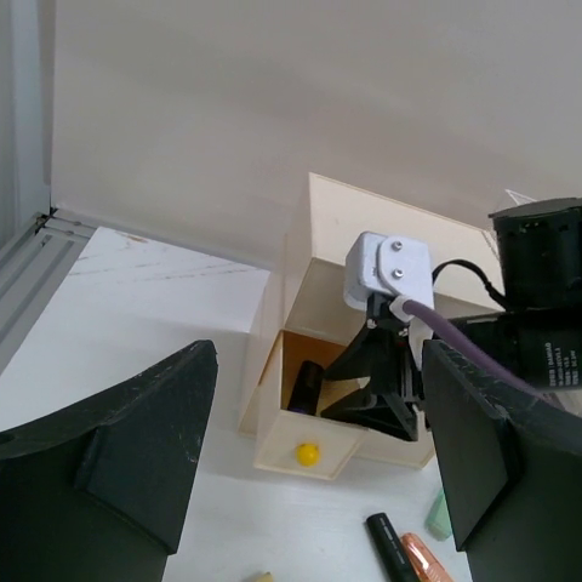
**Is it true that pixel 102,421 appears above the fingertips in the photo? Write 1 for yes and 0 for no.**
0

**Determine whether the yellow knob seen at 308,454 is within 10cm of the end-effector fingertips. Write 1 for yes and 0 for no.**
0

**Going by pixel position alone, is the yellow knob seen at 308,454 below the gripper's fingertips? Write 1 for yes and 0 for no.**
1

